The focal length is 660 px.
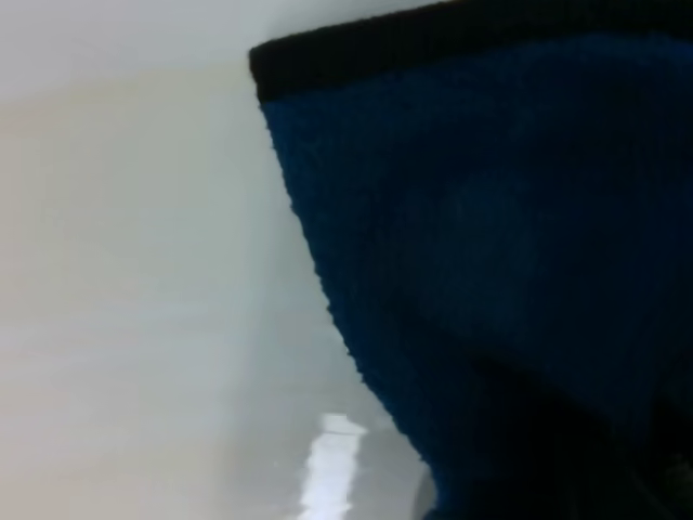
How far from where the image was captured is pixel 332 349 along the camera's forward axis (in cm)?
13.1

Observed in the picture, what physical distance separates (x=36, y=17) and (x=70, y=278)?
0.049m

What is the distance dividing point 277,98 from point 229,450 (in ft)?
0.229

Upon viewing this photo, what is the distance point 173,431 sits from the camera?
134mm

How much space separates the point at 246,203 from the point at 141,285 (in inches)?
1.05

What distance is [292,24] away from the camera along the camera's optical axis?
0.403ft

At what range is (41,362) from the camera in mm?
133

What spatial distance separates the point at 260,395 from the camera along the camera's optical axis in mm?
132

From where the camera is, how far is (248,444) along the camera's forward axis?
0.134m

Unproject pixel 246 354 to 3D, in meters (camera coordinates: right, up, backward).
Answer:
(-0.019, -0.018, -0.131)

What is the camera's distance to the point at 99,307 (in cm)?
13.1

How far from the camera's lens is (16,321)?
0.132 metres

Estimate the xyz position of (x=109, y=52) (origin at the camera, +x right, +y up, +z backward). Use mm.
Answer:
(-43, 40, -123)

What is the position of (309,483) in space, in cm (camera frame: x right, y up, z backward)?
(-0.6, -4.4, -13.5)

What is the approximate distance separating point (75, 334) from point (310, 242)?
51mm

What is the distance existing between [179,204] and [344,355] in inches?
1.73

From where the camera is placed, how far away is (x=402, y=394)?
4.91 inches
